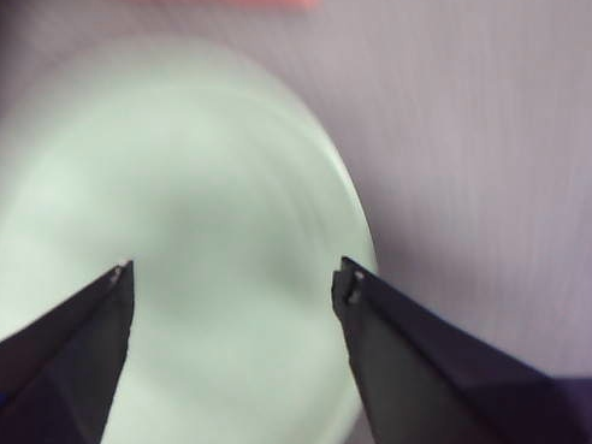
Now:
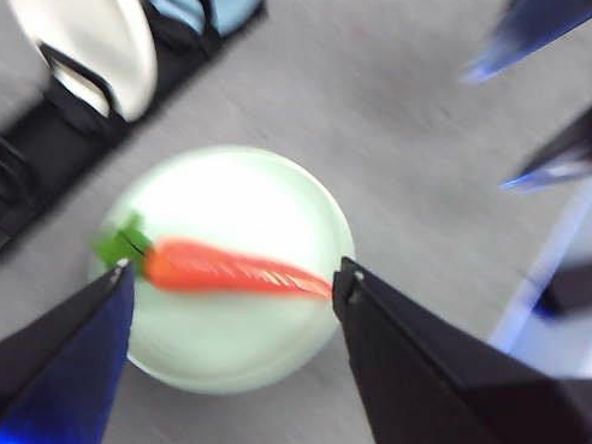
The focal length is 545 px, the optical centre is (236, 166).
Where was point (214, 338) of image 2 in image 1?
[185, 400]
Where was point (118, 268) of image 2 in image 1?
on the gripper
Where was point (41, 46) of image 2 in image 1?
out of view
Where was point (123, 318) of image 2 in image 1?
on the gripper
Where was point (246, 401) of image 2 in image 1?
out of view
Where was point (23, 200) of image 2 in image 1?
out of view
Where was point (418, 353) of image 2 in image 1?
on the gripper
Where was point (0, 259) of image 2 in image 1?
out of view
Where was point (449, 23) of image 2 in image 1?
out of view
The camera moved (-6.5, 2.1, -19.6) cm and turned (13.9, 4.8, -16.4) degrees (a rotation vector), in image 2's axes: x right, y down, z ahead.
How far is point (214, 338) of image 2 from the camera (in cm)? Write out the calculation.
Same point in image 1: (185, 400)
Lens distortion: small
With the camera's turn undone = (185, 400) rotated by (-13.9, -4.8, 16.4) degrees = (32, 546)
Shift in y = 546 - 338 = 208 px
Pixels from centre = 546 - 166 = 380 px
Depth = (focal length × move down - pixels from centre × move ahead) / shift = (545 × 2.1 - 380 × (-19.6)) / 208 = (1144.5 - (-7448)) / 208 = 8592.5 / 208 = 41.3 cm
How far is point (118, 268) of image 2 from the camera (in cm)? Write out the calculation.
Same point in image 1: it moves with the camera, so can't triangulate
Depth ≈ 12.5 cm
